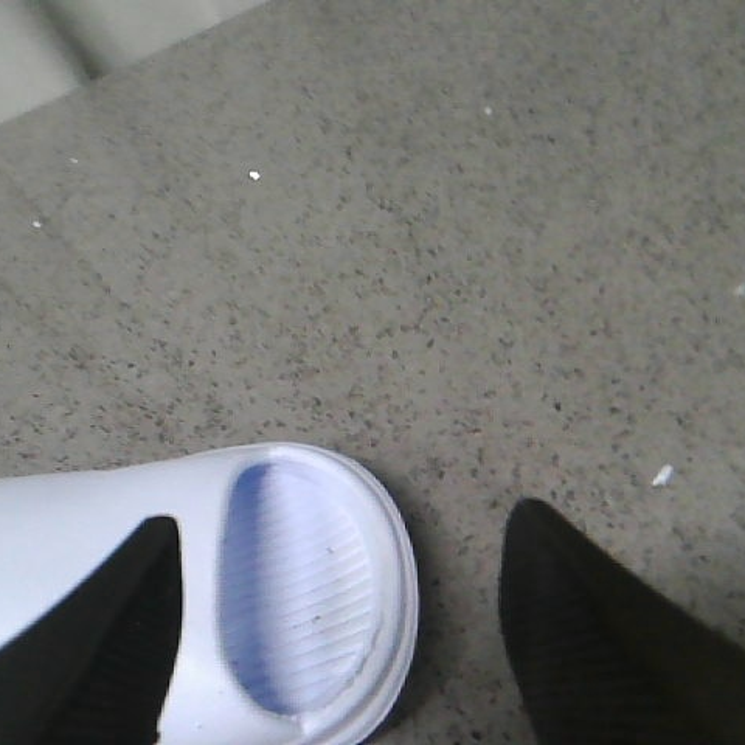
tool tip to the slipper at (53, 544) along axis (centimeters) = 8.8
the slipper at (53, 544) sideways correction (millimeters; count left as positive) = 82
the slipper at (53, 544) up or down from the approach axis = down
